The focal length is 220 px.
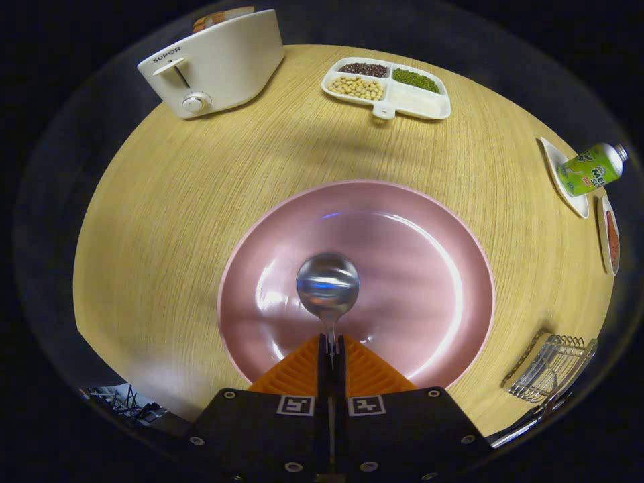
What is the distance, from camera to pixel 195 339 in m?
0.162

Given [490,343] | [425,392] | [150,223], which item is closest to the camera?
[425,392]

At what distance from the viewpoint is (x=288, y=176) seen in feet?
0.619

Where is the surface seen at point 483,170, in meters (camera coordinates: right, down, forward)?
(0.177, -0.095, 0.184)

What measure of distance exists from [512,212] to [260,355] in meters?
0.296

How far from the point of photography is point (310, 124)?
20.3 centimetres

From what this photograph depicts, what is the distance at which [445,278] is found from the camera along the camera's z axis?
155mm

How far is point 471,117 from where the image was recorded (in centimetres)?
20.3

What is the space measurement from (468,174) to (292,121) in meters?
0.198

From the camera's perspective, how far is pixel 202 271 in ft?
0.573

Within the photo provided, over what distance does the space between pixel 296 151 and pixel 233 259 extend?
0.130 meters

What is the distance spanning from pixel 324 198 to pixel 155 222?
0.605 ft

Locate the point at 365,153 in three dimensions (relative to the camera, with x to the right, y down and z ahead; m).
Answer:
(0.041, -0.096, 0.192)

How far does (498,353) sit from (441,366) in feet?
0.277

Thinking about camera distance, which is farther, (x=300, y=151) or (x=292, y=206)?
(x=300, y=151)

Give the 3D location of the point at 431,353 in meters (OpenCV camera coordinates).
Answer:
(0.090, 0.107, 0.143)

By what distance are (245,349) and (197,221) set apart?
13.7 cm

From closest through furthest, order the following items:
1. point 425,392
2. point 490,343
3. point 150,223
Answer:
point 425,392 < point 490,343 < point 150,223

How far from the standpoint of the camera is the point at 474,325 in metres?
0.134

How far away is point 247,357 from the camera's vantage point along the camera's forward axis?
0.139 metres

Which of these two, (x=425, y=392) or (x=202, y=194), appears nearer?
(x=425, y=392)

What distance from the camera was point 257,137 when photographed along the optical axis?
0.201 meters

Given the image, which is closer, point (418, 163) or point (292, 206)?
point (292, 206)
